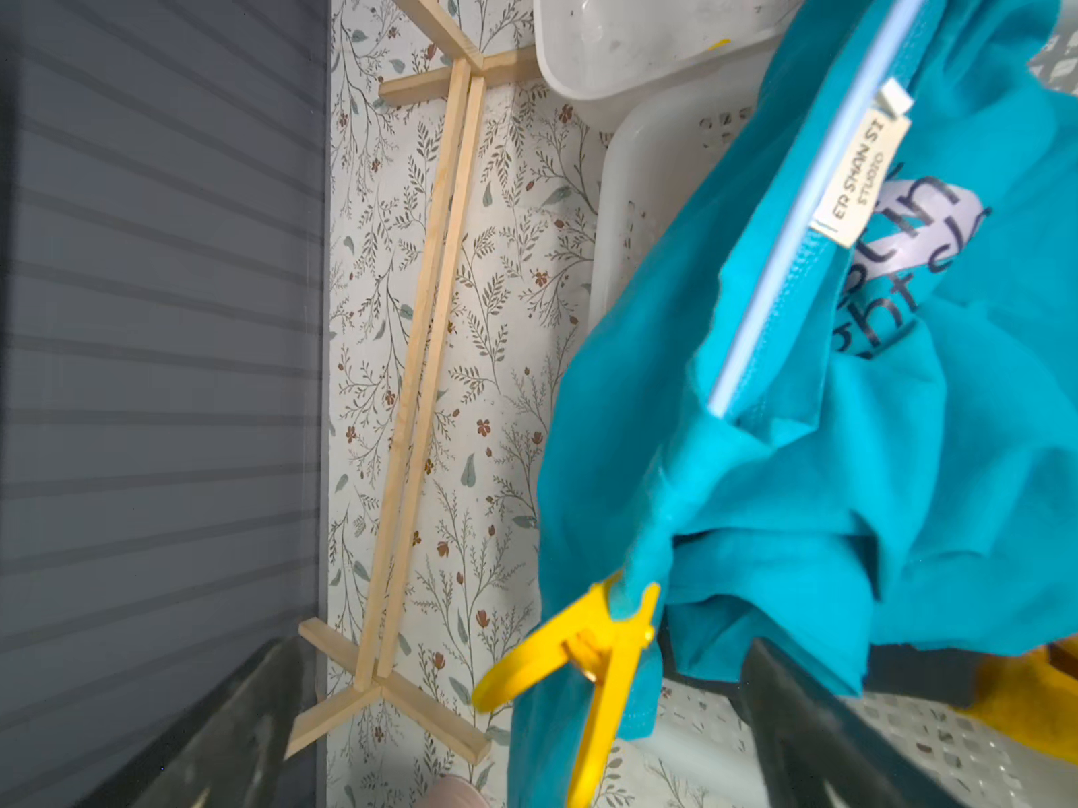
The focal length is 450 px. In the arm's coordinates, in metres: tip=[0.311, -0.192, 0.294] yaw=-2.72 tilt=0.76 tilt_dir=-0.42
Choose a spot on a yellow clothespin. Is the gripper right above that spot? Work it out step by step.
Yellow clothespin: at (603, 644)
Spot straight below the gripper: (547, 636)
Offset right in the picture ≈ 0.011 m
Offset up in the picture ≈ -0.002 m
Picture right, in the arm's axes = (cos(yaw), sin(yaw)) = (cos(-2.72), sin(-2.72)) = (-0.912, -0.409)
Picture up, in the arm's axes = (-sin(yaw), cos(yaw)) = (0.409, -0.912)
Move = offset right · picture right + offset up · picture up = 0.011 · (-0.912, -0.409) + (-0.002) · (0.409, -0.912) = (-0.011, -0.003) m
New position = tip + move = (0.311, -0.192) + (-0.011, -0.003) = (0.300, -0.195) m
Length of the move = √((-0.011)² + (-0.003)²) = 0.011 m
Lined up (within 0.02 m)? 0.011 < 0.02, so yes
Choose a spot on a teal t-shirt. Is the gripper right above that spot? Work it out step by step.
Teal t-shirt: at (917, 489)
Spot straight below the gripper: (547, 636)
Offset right in the picture ≈ 0.078 m
Offset up in the picture ≈ 0.030 m
Picture right, in the arm's axes = (cos(yaw), sin(yaw)) = (cos(-2.72), sin(-2.72)) = (-0.912, -0.409)
Picture up, in the arm's axes = (-sin(yaw), cos(yaw)) = (0.409, -0.912)
Move = offset right · picture right + offset up · picture up = 0.078 · (-0.912, -0.409) + 0.030 · (0.409, -0.912) = (-0.059, -0.059) m
New position = tip + move = (0.311, -0.192) + (-0.059, -0.059) = (0.252, -0.251) m
Length of the move = √((-0.059)² + (-0.059)²) = 0.083 m
Lined up (within 0.02 m)? 0.083 ≥ 0.02, so no
